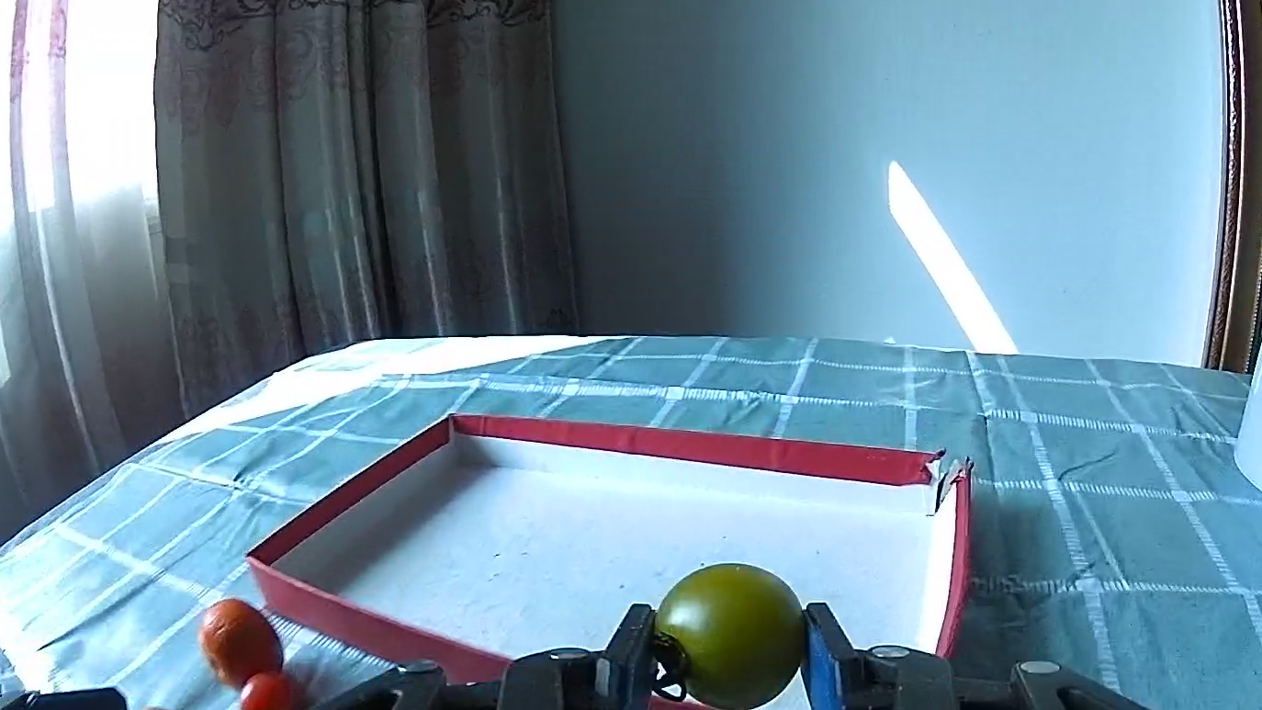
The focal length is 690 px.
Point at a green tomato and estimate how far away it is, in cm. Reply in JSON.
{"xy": [729, 636], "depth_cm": 12.8}
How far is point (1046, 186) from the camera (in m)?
0.916
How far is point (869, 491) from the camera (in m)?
0.363
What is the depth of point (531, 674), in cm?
8.7
